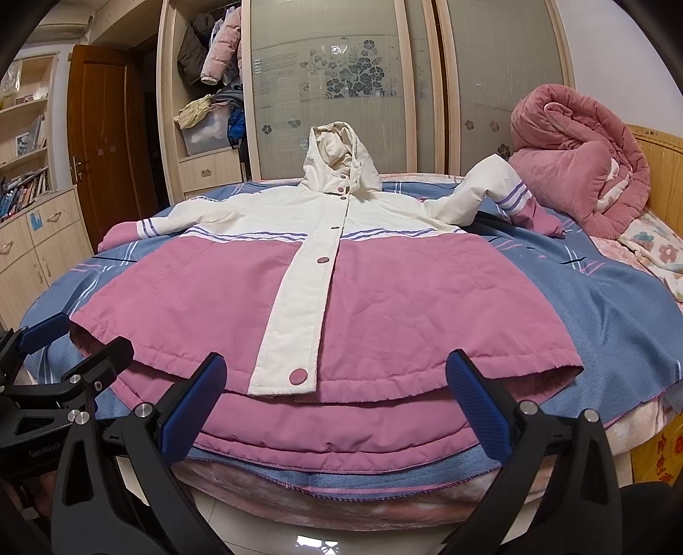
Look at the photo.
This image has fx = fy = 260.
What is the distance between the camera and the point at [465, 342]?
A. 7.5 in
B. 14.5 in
A
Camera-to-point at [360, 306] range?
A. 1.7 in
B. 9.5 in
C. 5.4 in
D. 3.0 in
B
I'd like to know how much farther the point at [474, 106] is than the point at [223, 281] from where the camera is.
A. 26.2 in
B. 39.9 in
A
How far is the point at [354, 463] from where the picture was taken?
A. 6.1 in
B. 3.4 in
A
